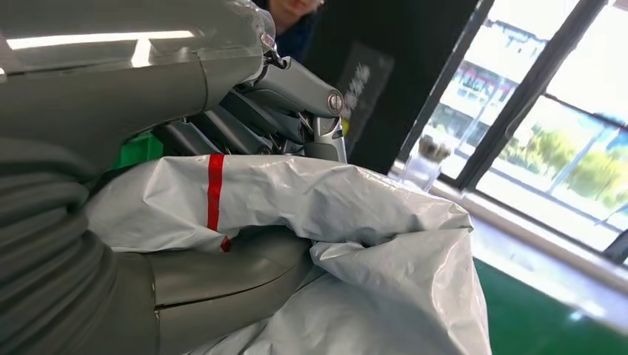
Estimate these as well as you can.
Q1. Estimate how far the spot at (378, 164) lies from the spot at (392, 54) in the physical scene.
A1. That's roughly 10.8 centimetres.

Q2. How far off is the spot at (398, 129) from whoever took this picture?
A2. Roughly 31.6 centimetres.

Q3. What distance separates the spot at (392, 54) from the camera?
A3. 29.8 centimetres, roughly.

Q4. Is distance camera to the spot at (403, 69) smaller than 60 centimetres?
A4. Yes.

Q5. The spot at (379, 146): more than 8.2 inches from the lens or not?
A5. Yes.

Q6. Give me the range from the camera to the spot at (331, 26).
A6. It's 30.8 centimetres away.

